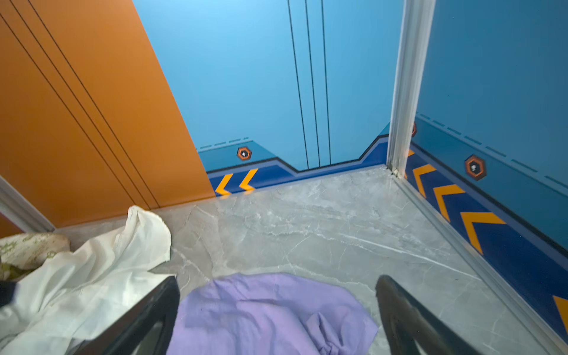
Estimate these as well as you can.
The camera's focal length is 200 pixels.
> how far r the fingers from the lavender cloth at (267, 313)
about 30.6 centimeters
